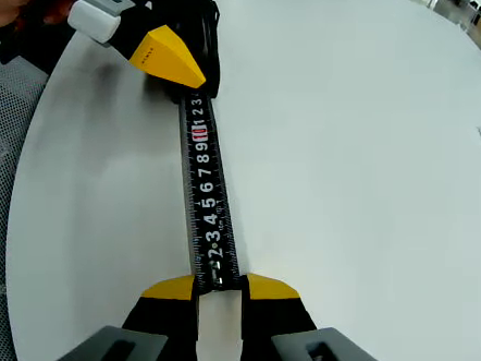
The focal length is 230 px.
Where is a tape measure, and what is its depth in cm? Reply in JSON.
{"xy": [214, 260], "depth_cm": 10.7}
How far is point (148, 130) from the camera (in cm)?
17.0
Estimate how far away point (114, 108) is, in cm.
18.3
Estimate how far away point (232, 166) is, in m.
0.154
